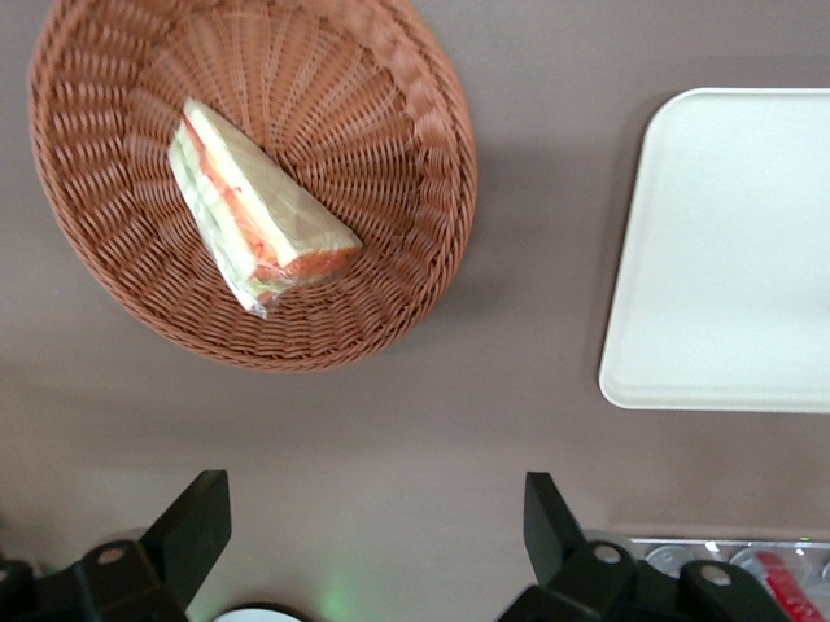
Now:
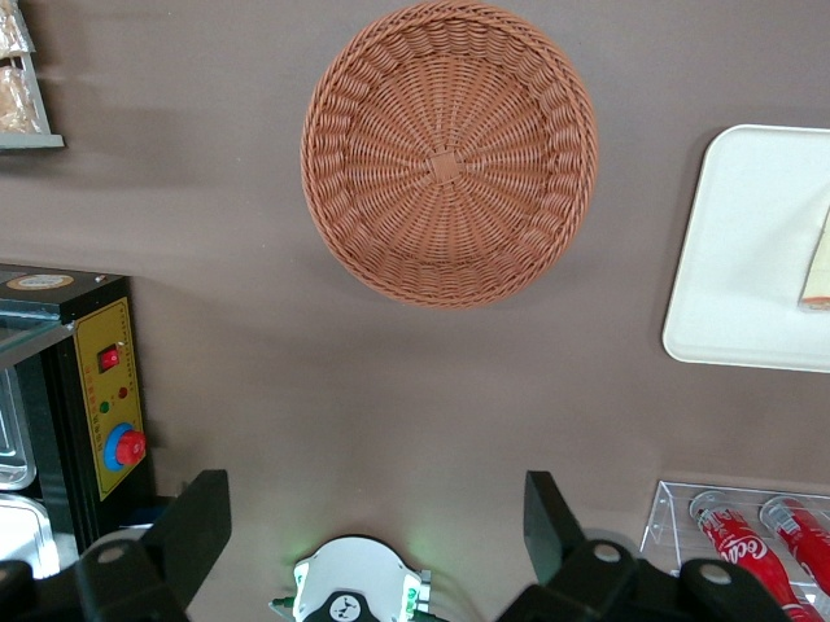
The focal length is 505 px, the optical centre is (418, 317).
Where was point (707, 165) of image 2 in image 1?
[649, 148]
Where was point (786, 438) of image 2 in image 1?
[762, 483]
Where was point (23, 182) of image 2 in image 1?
out of view
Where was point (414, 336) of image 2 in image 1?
[278, 391]
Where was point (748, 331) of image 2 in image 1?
[713, 364]
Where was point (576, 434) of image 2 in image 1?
[500, 491]
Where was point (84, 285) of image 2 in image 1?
out of view
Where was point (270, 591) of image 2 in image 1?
out of view
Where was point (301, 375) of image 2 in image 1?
[148, 441]
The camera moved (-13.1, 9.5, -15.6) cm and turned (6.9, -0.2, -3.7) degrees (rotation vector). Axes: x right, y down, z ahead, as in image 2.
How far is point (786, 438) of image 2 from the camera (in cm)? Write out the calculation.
In image 1: (762, 483)
Lens distortion: small
With the camera's turn undone = (762, 483) rotated by (-6.9, 0.2, 3.7) degrees = (768, 578)
Disparity in y = 578 - 438 = 140 px
Pixels from centre = 578 - 317 = 261 px
Depth = (focal length × move down - pixels from centre × move ahead) / disparity = (505 × 9.5 - 261 × (-15.6)) / 140 = (4797.5 - (-4071.6)) / 140 = 8869.1 / 140 = 63.4 cm
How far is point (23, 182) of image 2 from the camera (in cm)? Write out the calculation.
In image 1: out of view, so can't triangulate
Depth by eye ≈ 58.5 cm
